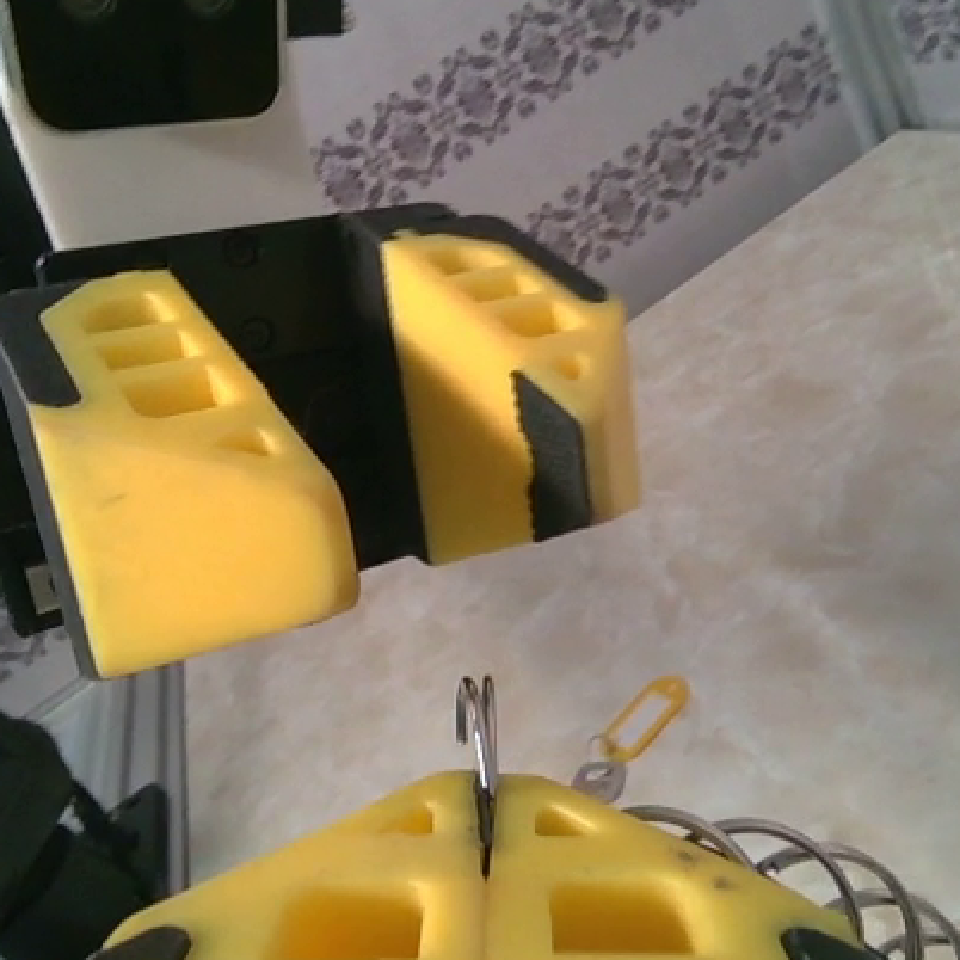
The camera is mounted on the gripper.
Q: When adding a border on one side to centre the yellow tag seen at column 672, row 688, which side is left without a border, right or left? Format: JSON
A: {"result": "left"}
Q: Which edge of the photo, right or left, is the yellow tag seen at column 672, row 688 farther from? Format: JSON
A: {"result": "left"}
